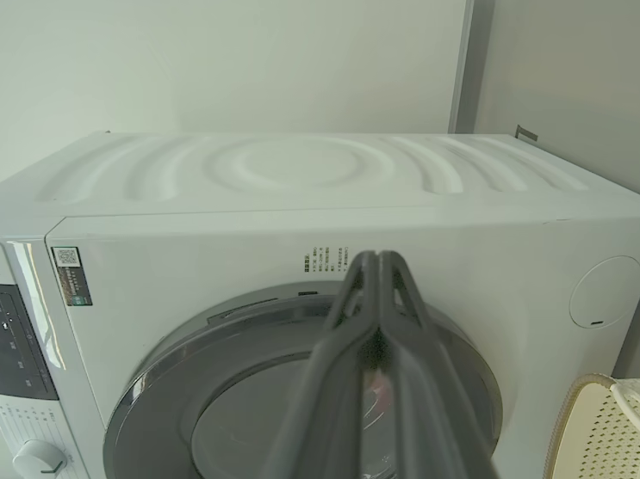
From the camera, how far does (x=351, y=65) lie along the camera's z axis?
0.792m

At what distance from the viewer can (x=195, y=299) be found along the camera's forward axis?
0.382 meters

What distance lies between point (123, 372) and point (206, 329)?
0.115 metres

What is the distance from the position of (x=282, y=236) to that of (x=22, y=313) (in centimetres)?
23.9

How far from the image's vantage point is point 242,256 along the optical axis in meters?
0.366

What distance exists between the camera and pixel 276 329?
0.359 metres

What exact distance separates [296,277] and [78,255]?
0.177m

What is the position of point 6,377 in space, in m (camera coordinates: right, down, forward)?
(-0.295, 0.131, 0.427)

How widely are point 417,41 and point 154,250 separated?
662 millimetres

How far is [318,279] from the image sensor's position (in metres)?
0.378

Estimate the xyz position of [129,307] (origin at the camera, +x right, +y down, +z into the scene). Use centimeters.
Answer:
(-16.4, 5.9, 38.8)

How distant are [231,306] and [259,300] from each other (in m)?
0.025

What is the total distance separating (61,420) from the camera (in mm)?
448

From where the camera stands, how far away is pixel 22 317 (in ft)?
1.295

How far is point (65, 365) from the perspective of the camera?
1.362ft

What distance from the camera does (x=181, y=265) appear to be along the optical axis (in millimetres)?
368

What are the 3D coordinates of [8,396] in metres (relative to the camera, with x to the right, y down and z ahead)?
(-0.300, 0.151, 0.437)
